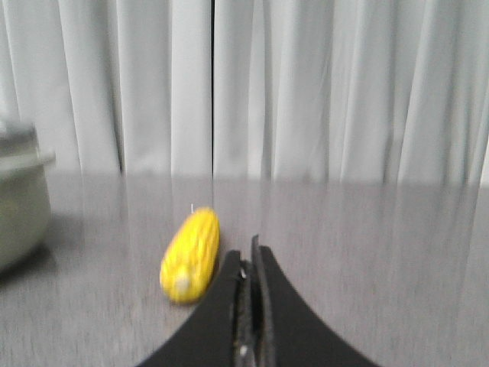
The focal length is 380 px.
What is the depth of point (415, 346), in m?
0.304
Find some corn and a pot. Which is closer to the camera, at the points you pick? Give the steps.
Corn: pixel (189, 260), depth ≈ 35.0 cm
Pot: pixel (24, 198), depth ≈ 39.8 cm
Compare the depths: 35.0 < 39.8
Closer to the camera: corn
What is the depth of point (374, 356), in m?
0.293
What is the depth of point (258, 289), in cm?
8.9
